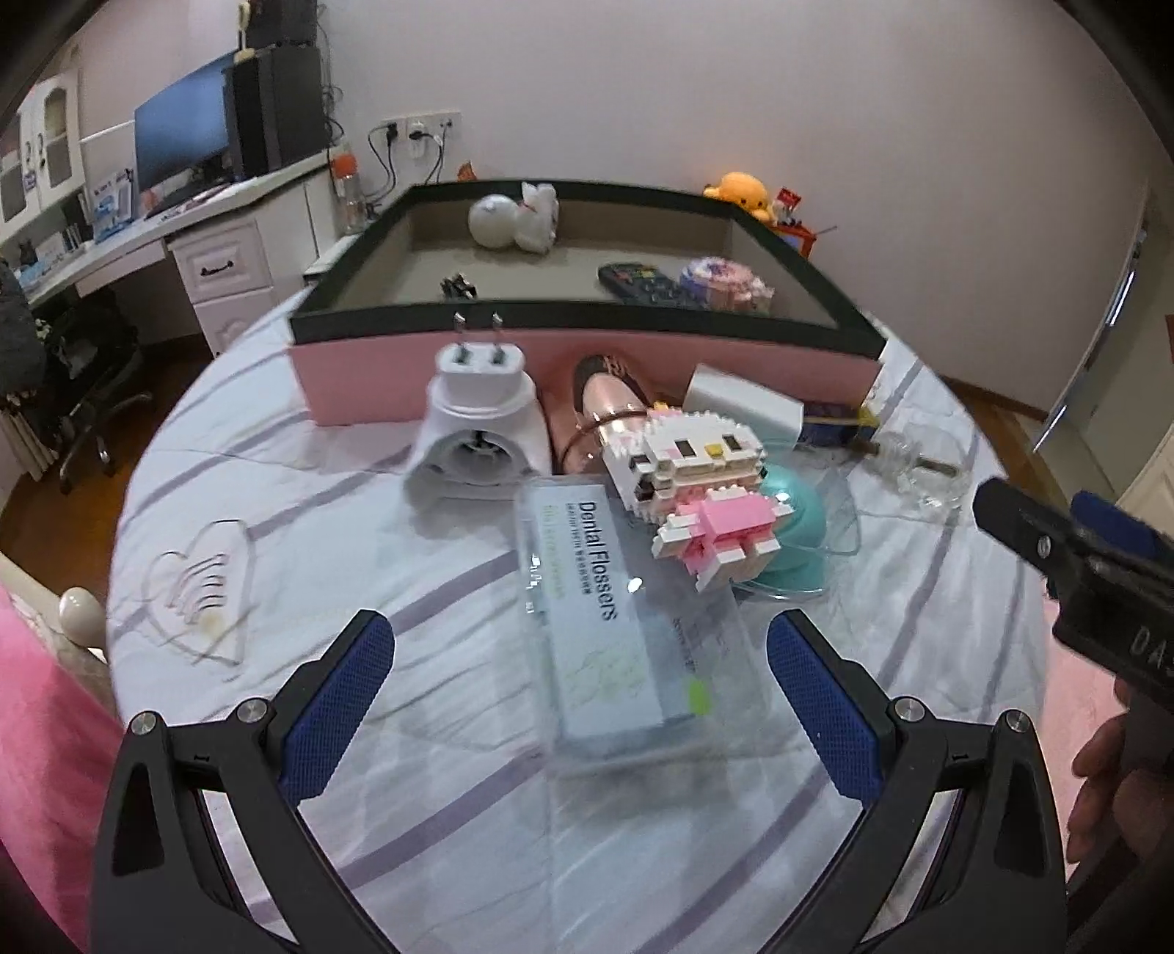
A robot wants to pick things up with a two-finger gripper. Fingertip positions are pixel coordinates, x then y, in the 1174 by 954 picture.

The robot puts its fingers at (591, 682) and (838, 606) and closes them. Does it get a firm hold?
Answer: No

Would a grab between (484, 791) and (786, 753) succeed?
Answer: No

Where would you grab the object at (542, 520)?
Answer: [[509, 609], [787, 554]]

